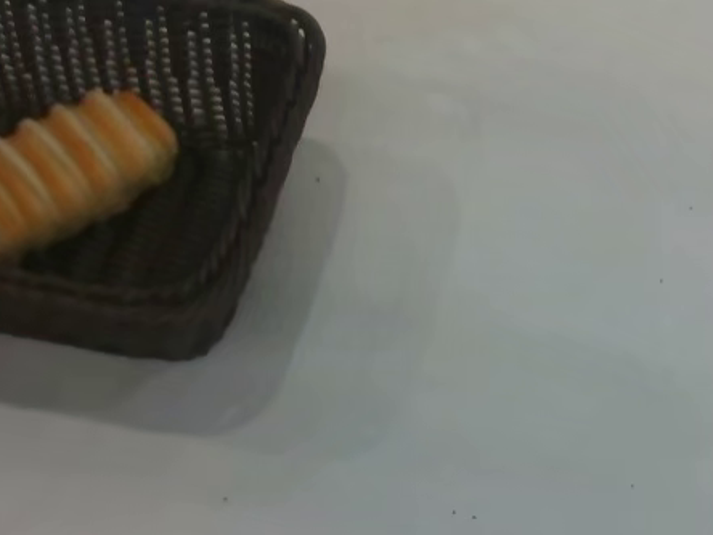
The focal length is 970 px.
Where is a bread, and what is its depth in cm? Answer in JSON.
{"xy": [74, 166], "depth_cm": 48.5}
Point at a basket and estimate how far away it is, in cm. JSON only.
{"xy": [180, 52], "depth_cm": 51.9}
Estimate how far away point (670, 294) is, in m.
0.531
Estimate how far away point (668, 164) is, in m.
0.581
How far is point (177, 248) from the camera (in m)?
0.514
